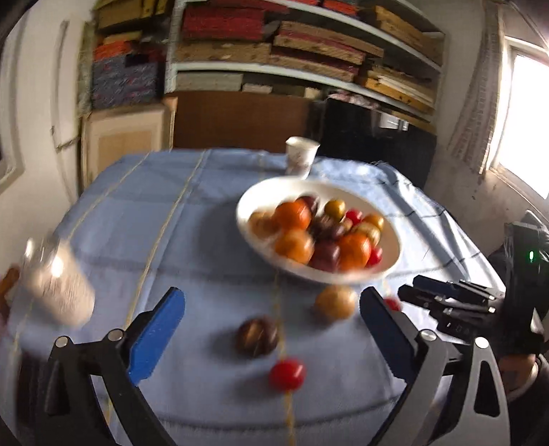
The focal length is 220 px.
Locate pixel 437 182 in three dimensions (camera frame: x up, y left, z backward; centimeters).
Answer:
(32.9, -128.0, -135.7)

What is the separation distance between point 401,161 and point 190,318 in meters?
1.587

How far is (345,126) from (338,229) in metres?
1.113

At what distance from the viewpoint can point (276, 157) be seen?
23.27 inches

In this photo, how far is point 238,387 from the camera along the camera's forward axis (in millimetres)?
147

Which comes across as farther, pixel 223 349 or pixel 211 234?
pixel 211 234

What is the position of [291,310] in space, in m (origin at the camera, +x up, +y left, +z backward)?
(-0.094, -0.019, -0.223)

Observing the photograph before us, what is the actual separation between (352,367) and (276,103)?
128.9 centimetres

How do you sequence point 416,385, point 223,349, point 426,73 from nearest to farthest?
1. point 416,385
2. point 223,349
3. point 426,73

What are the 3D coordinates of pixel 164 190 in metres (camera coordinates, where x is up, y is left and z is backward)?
(0.065, 0.211, -0.383)

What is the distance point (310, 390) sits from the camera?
0.152m

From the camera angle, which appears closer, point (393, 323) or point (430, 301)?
point (393, 323)

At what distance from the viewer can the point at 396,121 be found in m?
1.169

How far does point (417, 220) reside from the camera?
1.385 feet

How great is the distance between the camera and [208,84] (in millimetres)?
1060

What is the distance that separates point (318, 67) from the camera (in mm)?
1051

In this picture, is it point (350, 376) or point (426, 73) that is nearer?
point (350, 376)

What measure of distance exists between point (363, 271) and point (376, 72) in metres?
1.437

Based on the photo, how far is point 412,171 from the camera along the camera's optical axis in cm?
136.5

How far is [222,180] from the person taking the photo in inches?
17.56

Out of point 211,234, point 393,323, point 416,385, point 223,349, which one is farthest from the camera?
point 211,234

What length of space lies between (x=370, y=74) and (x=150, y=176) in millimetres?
1387

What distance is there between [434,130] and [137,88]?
216.9cm
